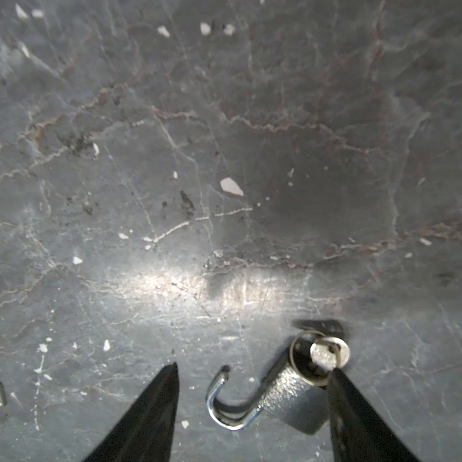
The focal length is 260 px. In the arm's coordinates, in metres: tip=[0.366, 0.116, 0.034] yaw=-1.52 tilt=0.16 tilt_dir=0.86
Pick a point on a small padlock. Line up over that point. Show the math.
Small padlock: at (292, 398)
Going straight down, the gripper lands at: (255, 327)
Gap right in the picture ≈ 0.018 m
Gap up in the picture ≈ -0.032 m
Picture right, in the arm's axes = (cos(yaw), sin(yaw)) = (cos(-1.52), sin(-1.52)) = (0.051, -0.999)
Picture up, in the arm's axes = (-sin(yaw), cos(yaw)) = (0.999, 0.051)
Move = gap right × picture right + gap up × picture up = 0.018 × (0.051, -0.999) + (-0.032) × (0.999, 0.051) = (-0.031, -0.020) m
Goal = tip + move = (0.366, 0.116) + (-0.031, -0.020) = (0.335, 0.096) m
Length of the move = √((-0.031)² + (-0.020)²) = 0.037 m
Lined up before moving (within 0.02 m)? 0.037 ≥ 0.02, so no
